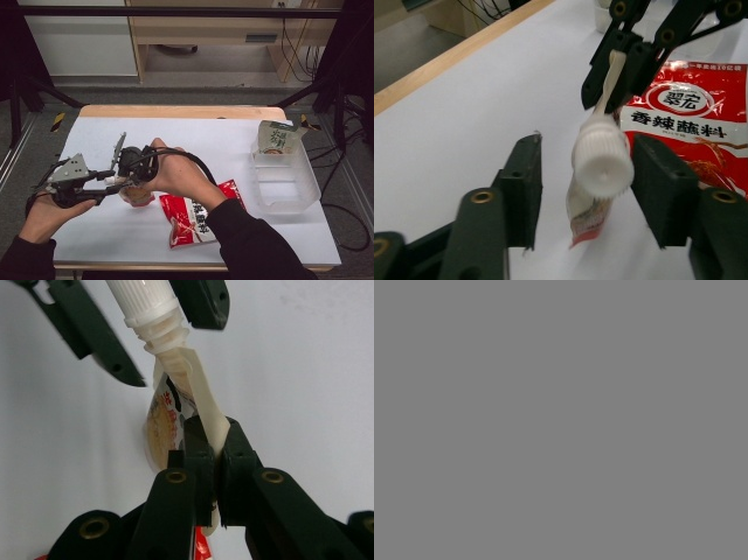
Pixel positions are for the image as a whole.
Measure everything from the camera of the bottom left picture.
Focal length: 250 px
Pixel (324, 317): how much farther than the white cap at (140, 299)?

24.6 centimetres, approximately.

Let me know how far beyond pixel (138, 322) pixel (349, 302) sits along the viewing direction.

It's 25.7 centimetres deeper.

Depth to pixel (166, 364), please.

9.5 centimetres, roughly.

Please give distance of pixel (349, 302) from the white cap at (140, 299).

My estimate is 36.9 centimetres.

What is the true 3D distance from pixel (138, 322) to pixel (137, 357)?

18.5 centimetres

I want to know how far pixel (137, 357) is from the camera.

26.2 centimetres, roughly.

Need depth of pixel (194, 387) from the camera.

It's 8.9 centimetres away.

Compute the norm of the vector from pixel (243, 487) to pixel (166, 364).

Close to 5.1 centimetres.

